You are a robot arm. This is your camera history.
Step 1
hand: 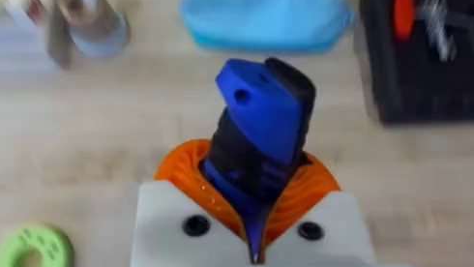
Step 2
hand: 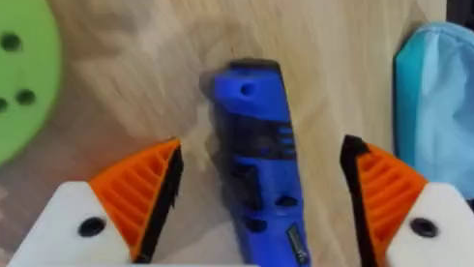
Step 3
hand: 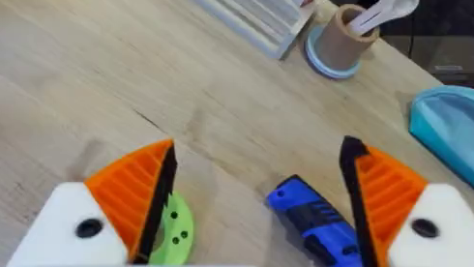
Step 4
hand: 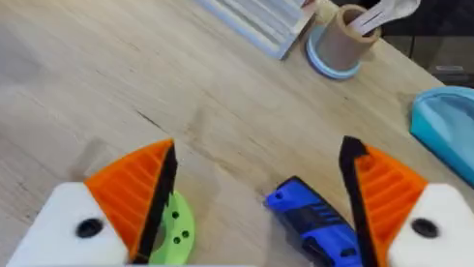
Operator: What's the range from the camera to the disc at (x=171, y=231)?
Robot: Somewhere near 30.6 centimetres.
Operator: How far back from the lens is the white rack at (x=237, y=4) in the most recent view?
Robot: It's 43.2 centimetres away.
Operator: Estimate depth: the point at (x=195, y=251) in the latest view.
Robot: The point at (x=195, y=251) in the latest view sits about 32.6 centimetres away.
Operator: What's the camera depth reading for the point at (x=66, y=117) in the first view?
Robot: About 51.4 centimetres.
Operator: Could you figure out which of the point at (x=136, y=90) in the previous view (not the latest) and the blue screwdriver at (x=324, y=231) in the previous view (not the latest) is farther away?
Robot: It's the point at (x=136, y=90) in the previous view (not the latest).
